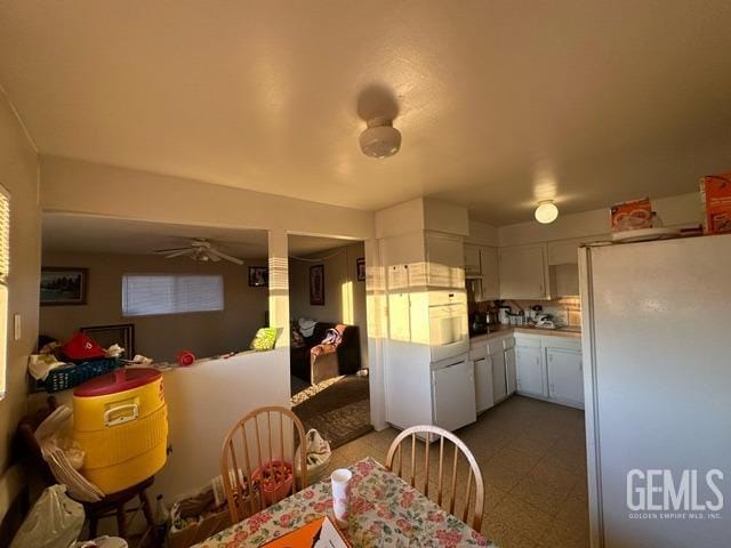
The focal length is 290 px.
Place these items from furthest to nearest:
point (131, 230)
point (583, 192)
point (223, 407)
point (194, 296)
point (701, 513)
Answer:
point (194, 296) > point (131, 230) > point (583, 192) > point (223, 407) > point (701, 513)

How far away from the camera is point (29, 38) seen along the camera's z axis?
90 centimetres

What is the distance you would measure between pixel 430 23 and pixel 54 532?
2166mm

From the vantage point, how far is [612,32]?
3.15 feet

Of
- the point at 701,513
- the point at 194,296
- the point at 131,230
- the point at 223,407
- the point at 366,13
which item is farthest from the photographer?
the point at 194,296

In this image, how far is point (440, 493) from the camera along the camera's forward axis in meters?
1.25

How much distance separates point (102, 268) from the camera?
4.66m

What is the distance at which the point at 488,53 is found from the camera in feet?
3.37

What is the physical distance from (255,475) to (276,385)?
63 centimetres

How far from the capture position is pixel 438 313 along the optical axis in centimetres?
284

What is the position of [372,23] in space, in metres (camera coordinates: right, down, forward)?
(0.02, -0.78, 0.90)

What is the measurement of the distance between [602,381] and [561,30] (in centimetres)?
150

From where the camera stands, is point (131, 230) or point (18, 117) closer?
point (18, 117)

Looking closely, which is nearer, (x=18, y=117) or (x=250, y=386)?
(x=18, y=117)

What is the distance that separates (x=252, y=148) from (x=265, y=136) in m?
0.18

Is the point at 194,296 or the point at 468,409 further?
the point at 194,296

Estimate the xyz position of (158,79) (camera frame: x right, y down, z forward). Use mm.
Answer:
(-785, -738, 1092)

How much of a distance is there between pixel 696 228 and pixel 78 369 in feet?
10.5

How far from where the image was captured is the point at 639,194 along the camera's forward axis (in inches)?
110

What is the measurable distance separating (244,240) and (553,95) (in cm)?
397

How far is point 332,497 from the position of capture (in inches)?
44.4

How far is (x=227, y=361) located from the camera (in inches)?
85.4

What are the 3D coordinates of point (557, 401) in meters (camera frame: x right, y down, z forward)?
(2.34, 1.55, 3.51)
